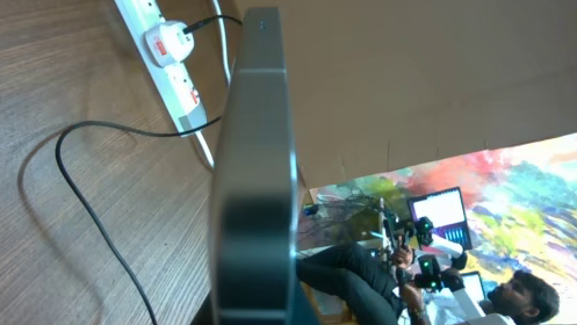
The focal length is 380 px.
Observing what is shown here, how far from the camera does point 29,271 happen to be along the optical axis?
28.3 cm

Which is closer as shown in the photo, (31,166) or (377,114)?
(31,166)

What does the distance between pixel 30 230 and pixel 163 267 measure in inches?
6.56

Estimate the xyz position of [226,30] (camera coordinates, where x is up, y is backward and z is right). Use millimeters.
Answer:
(265, -742, -124)

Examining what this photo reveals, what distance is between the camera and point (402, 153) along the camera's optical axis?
3.091 ft

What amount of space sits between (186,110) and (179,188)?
0.348 ft

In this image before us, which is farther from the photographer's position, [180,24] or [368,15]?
[368,15]

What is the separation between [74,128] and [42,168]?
0.06 m

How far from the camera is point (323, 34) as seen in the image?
2.720 ft

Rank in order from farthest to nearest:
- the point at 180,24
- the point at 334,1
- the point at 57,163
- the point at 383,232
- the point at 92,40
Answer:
the point at 383,232 → the point at 334,1 → the point at 180,24 → the point at 92,40 → the point at 57,163

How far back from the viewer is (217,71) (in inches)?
26.31

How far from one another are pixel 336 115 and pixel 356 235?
1.63 meters

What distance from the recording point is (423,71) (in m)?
0.84

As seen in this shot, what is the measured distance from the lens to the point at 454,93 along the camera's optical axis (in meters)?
0.85

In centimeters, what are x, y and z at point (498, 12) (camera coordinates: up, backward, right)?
(29.5, -75.8, 41.1)

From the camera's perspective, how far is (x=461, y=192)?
2.58 metres

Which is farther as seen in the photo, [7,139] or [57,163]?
[57,163]

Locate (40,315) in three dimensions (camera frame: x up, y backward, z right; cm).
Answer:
(-12.1, -28.3, -19.6)

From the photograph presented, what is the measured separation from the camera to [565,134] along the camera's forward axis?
2.813 feet

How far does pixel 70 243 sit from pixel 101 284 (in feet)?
0.17

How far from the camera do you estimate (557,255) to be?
2690 mm

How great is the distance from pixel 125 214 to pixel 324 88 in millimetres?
605

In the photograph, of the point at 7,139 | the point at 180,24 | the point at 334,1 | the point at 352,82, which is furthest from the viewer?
the point at 352,82
